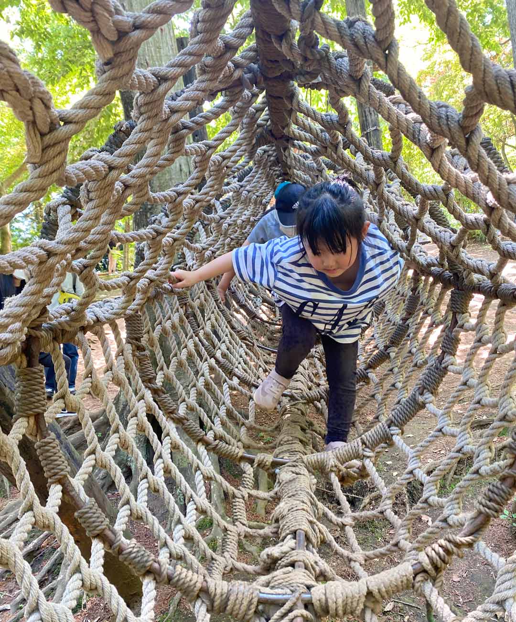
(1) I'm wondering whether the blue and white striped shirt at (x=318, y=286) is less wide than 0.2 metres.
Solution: no
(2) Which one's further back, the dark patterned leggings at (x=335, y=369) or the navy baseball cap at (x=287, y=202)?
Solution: the navy baseball cap
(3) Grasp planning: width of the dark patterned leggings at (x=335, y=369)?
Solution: 0.27 metres
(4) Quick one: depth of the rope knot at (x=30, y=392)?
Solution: 1.53 metres
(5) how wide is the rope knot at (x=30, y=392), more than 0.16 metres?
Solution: no
